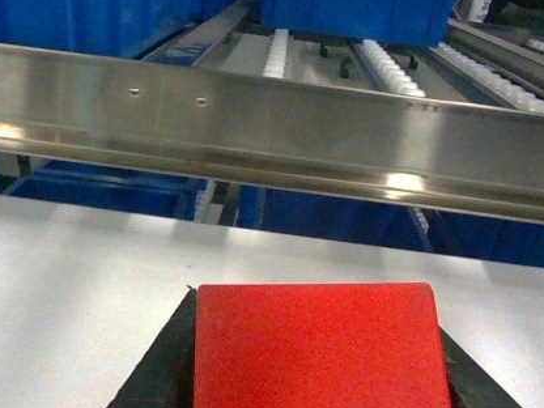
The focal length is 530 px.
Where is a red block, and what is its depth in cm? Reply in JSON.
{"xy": [323, 396], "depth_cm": 6.9}
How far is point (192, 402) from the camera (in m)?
0.074
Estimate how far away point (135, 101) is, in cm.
44.8
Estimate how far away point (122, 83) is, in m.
0.439
